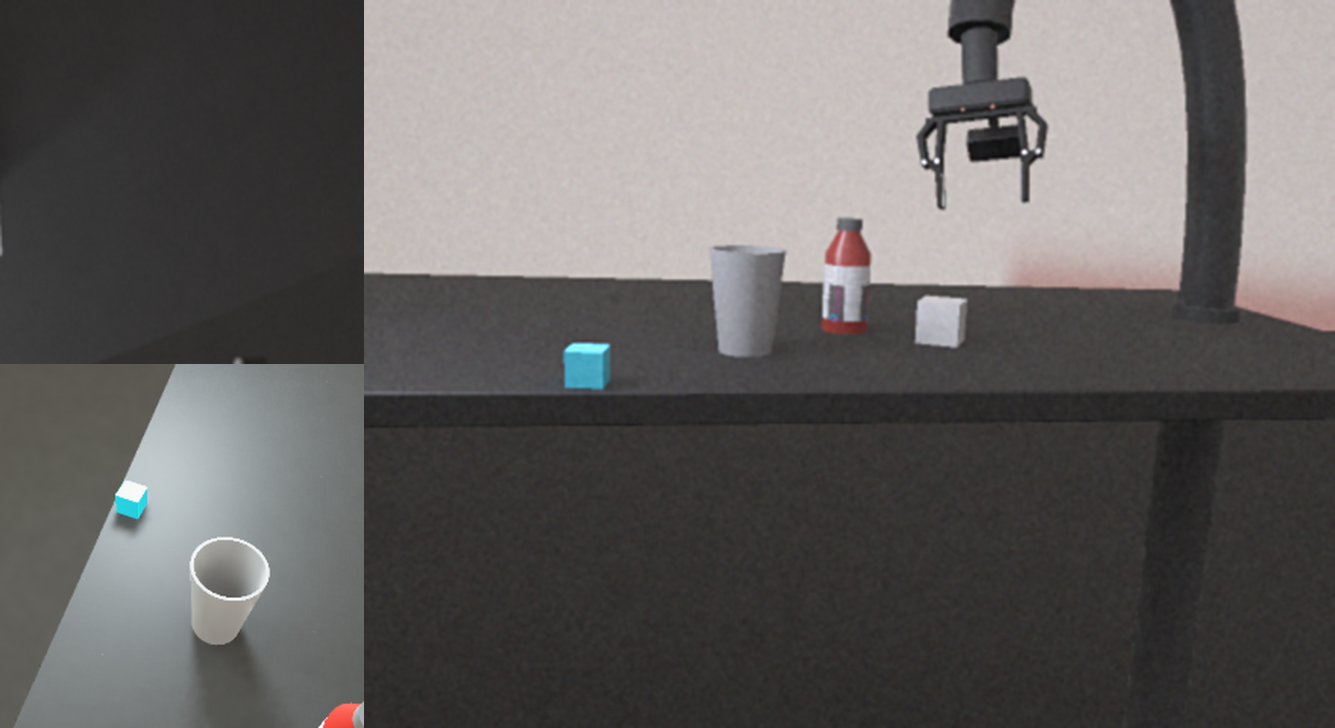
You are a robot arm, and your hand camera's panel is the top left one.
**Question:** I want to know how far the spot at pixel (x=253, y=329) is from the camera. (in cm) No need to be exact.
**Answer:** 203 centimetres.

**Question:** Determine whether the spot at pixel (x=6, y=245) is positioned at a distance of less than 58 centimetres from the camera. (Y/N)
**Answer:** Y.

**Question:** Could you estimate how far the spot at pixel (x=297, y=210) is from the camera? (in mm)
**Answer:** 352 millimetres.

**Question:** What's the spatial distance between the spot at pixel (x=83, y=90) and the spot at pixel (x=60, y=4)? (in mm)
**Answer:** 45 millimetres.

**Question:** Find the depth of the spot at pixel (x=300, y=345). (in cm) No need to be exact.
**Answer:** 225 centimetres.

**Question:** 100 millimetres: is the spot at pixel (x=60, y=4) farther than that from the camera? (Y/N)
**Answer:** Y.

